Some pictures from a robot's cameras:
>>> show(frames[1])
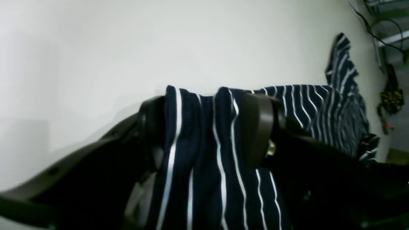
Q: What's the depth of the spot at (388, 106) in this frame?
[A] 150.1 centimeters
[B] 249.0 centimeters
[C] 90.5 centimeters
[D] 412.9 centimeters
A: C
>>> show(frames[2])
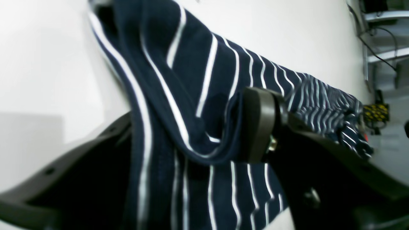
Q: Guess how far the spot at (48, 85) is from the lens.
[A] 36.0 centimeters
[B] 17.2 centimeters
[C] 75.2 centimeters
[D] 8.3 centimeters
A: D
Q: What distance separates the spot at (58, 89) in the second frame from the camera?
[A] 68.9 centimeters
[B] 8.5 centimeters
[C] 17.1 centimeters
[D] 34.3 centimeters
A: B
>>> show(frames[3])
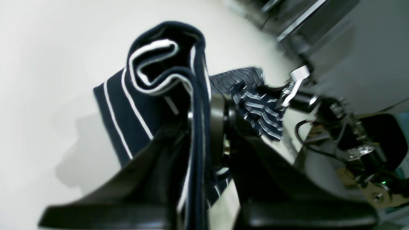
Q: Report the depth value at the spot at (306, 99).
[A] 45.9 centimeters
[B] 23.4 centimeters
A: A
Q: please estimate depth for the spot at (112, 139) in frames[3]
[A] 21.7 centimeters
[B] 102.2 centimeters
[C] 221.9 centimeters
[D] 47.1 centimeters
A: A
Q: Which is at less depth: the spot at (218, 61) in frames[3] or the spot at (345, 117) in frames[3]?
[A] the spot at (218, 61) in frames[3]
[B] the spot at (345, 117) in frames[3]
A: B
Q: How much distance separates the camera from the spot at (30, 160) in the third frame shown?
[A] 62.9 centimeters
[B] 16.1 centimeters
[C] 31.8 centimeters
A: B
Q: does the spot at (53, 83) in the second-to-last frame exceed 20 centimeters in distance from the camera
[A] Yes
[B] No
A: B
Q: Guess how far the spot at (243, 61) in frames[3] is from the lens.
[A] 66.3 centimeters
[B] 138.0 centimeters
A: A
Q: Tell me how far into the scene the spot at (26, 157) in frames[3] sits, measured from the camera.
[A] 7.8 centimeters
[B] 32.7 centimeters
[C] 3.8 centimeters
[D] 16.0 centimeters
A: D
